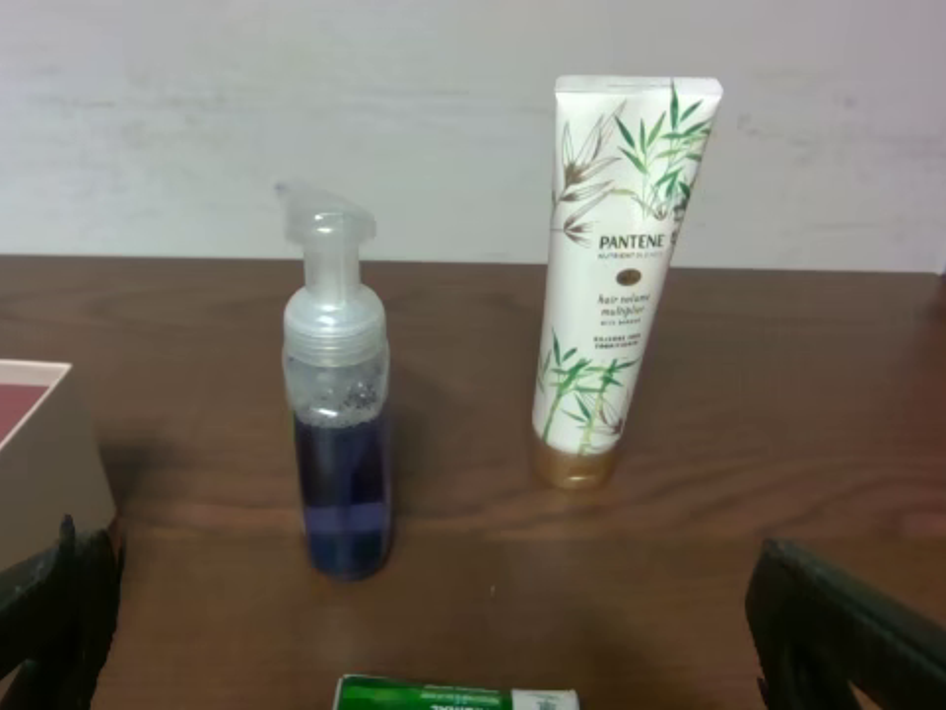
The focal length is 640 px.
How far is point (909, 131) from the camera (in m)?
0.56
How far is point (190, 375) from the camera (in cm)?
43.6
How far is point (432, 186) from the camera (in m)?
0.58
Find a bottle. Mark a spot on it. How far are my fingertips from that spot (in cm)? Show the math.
Where the fingertips would meet: at (430, 587), depth ≈ 9.5 cm
Bottle: at (334, 312), depth ≈ 24.6 cm
Forward = object depth − fingertip depth = 24.6 − 9.5 = 15.1 cm
Right of the fingertips ≈ -3.7 cm
Down from the fingertips ≈ -5.0 cm
Distance = √(forward² + right² + down²) = √(15.1² + (-3.7)² + (-5.0)²) = 16.3 cm
